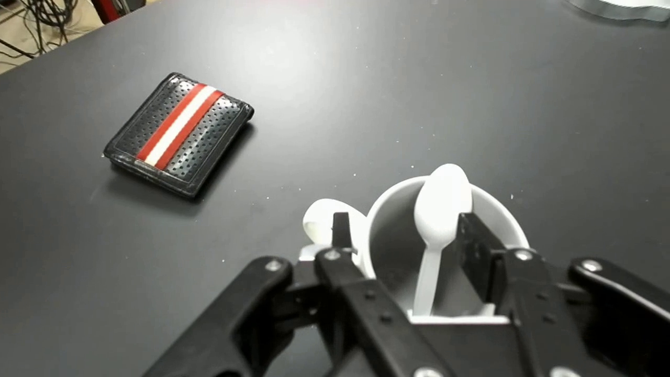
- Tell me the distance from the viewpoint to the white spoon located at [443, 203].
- 7.7 in.
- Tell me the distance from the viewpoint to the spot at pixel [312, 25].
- 17.6 in.
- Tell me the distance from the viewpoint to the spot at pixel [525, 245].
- 7.5 in.
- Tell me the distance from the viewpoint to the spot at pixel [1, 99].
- 14.4 in.
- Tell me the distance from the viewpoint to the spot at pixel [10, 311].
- 11.0 in.
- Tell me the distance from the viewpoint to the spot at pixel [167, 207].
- 12.8 in.
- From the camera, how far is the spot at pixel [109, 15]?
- 22.0 in.
